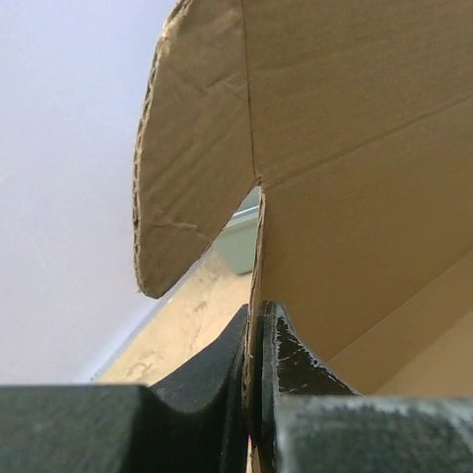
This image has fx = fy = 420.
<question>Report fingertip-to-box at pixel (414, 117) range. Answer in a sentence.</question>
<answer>I'd put it at 8.7 centimeters.</answer>
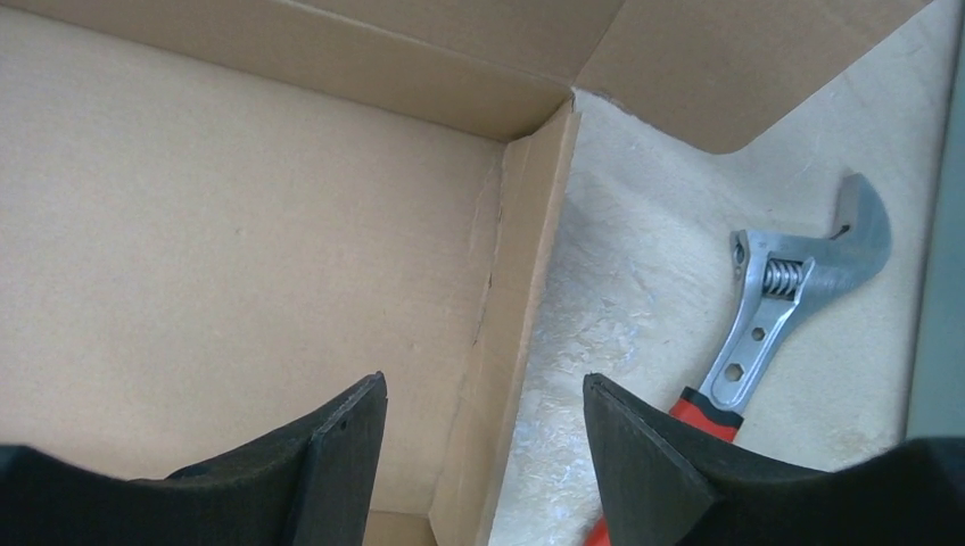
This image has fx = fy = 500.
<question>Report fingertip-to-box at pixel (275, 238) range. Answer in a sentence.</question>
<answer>I'd put it at 13.4 centimeters.</answer>
